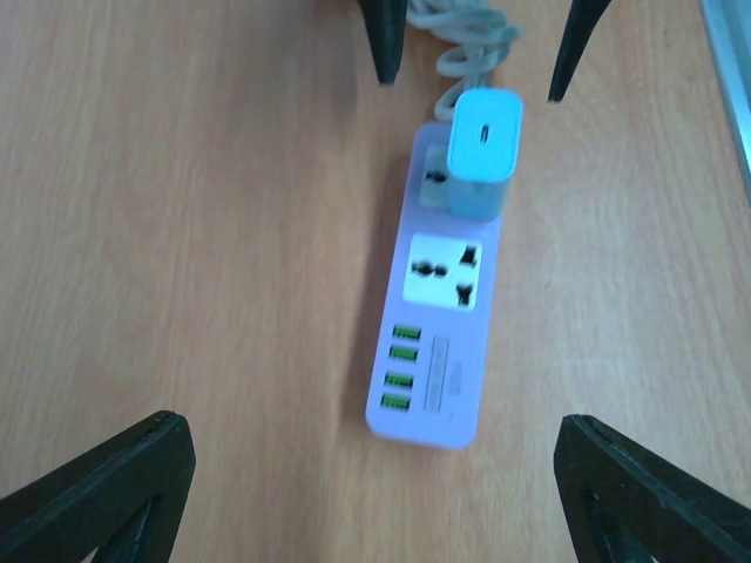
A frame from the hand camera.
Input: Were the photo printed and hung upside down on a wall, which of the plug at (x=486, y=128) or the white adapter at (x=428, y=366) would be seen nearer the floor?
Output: The plug
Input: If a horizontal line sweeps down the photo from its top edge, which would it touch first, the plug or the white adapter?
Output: The plug
